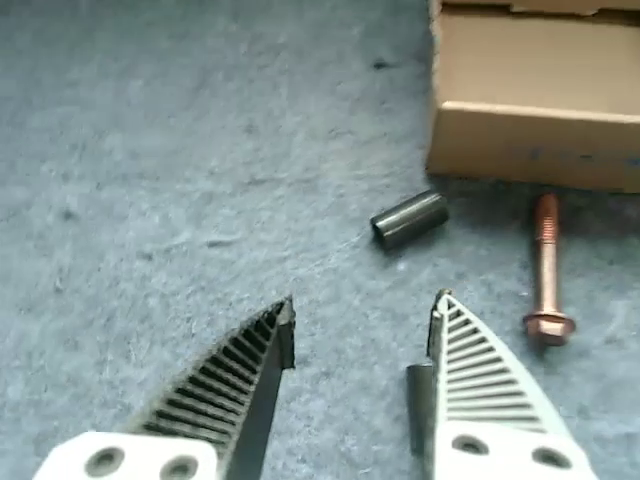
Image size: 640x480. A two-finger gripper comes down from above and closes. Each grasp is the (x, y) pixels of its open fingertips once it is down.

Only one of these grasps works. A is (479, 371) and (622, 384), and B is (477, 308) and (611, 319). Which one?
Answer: B

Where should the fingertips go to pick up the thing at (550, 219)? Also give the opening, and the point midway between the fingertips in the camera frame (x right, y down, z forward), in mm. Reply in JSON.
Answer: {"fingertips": [[518, 276], [572, 285]], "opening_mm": 23, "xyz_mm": [100, 18, 202]}

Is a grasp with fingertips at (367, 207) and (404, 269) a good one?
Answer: Yes

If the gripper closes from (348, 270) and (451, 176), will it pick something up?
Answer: No

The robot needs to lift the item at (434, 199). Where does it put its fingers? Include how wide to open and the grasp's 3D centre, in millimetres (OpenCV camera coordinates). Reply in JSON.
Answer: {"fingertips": [[377, 208], [421, 256]], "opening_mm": 33, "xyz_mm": [38, -4, 219]}

